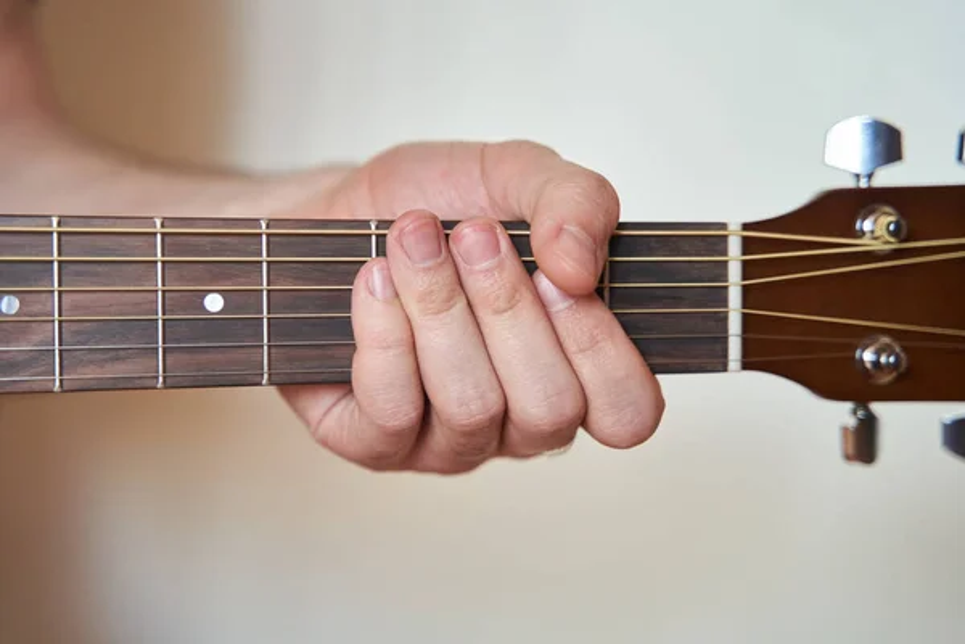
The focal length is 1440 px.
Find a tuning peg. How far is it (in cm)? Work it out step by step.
Position in the image: (862, 147)
Endpoints: (825, 150), (901, 144)
Apparent size = √((901 − 825)² + (150 − 144)²) = 76 px
Real size ≈ 2.3 cm
Distance = focal length × real size ÷ apparent size = 1440 × 2.3 ÷ 76 = 43.6 cm
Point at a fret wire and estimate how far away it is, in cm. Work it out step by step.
Position in the image: (57, 305)
Endpoints: (55, 218), (57, 390)
Apparent size = √((57 − 55)² + (390 − 218)²) = 172 px
Real size ≈ 5.1 cm
Distance = focal length × real size ÷ apparent size = 1440 × 5.1 ÷ 172 = 42.7 cm
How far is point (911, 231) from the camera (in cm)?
44.8
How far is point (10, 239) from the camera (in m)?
0.422
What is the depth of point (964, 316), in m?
0.453
